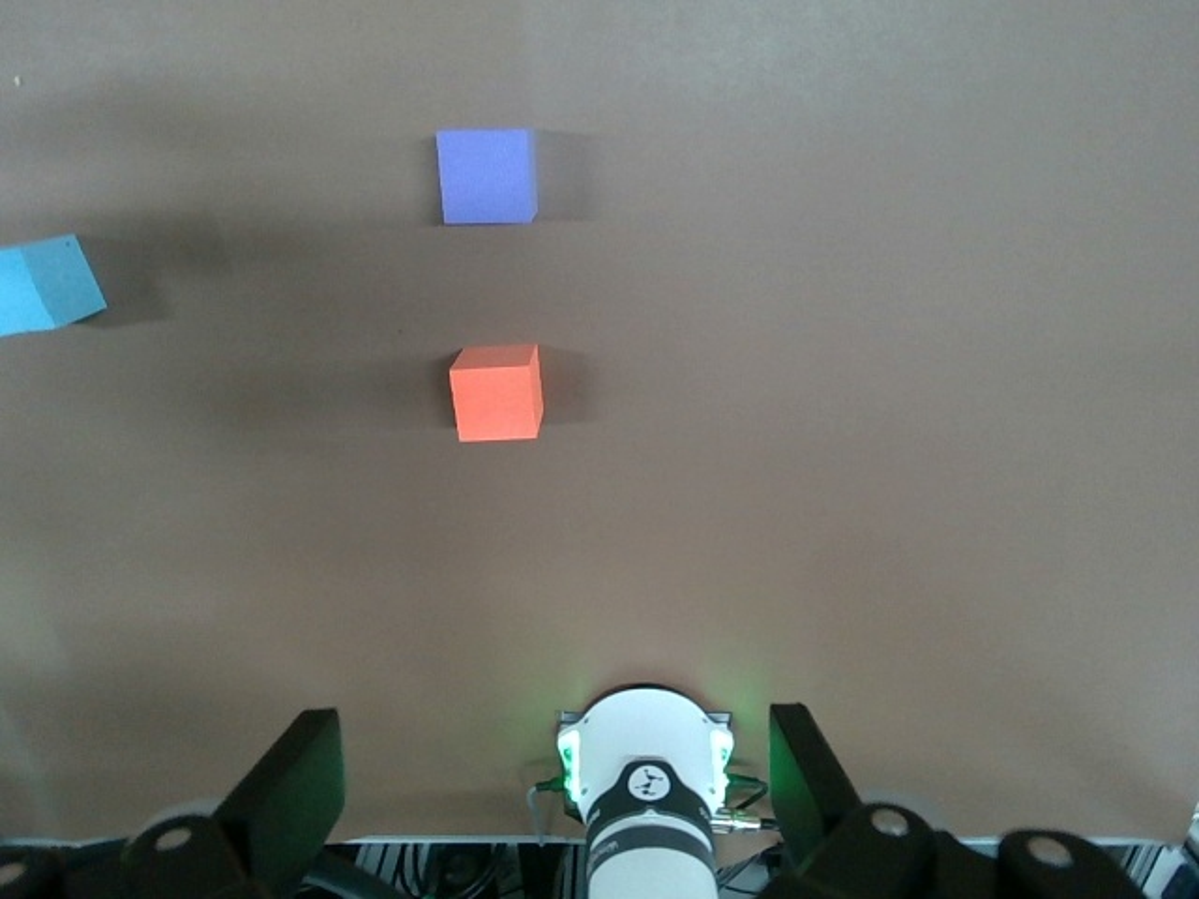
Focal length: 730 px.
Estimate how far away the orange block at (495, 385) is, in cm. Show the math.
Real size ≈ 7.5 cm
Opposite edges: (493, 347), (499, 441)
Size in pixels = √((499 − 493)² + (441 − 347)²) = 94 px
Depth = focal length × real size / size in pixels = 730 × 7.5 / 94 = 58.2 cm
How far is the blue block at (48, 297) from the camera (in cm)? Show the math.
Real size ≈ 6.4 cm
Opposite edges: (38, 242), (55, 329)
Size in pixels = √((55 − 38)² + (329 − 242)²) = 89 px
Depth = focal length × real size / size in pixels = 730 × 6.4 / 89 = 52.5 cm
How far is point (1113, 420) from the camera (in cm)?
62.2
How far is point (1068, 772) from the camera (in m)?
0.802
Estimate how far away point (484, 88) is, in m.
0.517
